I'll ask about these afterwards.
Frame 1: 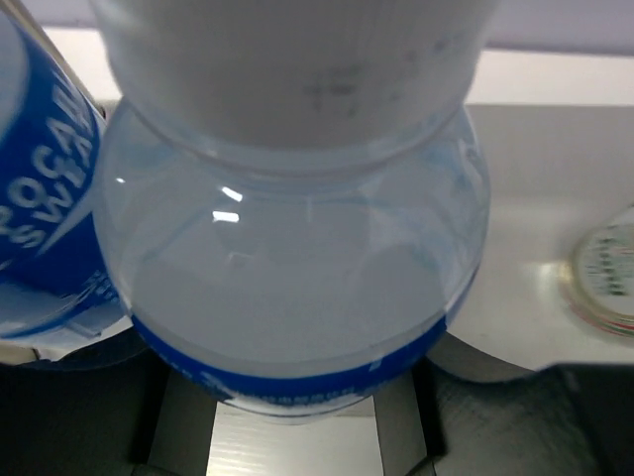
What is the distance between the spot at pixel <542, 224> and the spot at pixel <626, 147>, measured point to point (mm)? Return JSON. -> {"estimate_mm": 89}
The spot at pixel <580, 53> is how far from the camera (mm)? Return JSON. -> {"estimate_mm": 377}
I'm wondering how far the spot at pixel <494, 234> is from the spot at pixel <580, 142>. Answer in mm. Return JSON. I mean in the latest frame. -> {"estimate_mm": 97}
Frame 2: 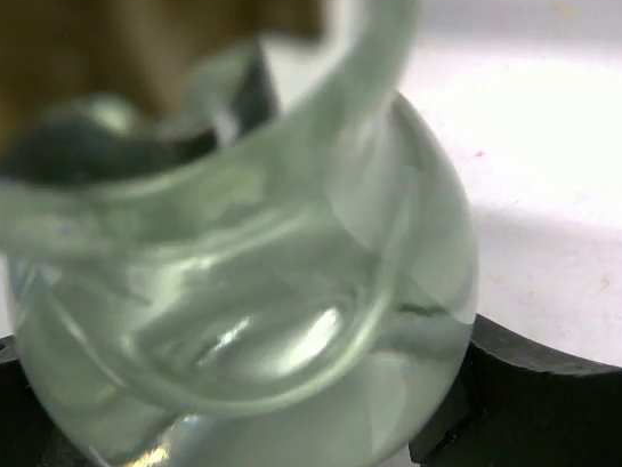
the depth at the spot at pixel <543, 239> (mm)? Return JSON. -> {"estimate_mm": 177}
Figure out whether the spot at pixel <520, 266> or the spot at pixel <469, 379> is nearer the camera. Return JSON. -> {"estimate": "spot at pixel <469, 379>"}
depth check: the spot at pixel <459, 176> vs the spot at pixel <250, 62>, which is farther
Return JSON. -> {"estimate": "spot at pixel <250, 62>"}
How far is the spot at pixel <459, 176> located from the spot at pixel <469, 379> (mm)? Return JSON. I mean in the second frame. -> {"estimate_mm": 117}
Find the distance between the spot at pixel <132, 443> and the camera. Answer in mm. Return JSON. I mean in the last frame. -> {"estimate_mm": 82}
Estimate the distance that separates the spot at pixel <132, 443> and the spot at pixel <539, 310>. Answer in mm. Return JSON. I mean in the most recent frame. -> {"estimate_mm": 145}
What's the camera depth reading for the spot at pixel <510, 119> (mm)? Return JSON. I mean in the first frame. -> {"estimate_mm": 265}
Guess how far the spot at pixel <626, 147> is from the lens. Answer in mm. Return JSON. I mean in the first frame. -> {"estimate_mm": 255}
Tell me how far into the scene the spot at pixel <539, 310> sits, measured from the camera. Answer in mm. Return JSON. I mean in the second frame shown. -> {"estimate_mm": 167}
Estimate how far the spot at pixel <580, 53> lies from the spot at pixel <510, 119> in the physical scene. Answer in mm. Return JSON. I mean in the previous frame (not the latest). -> {"estimate_mm": 196}
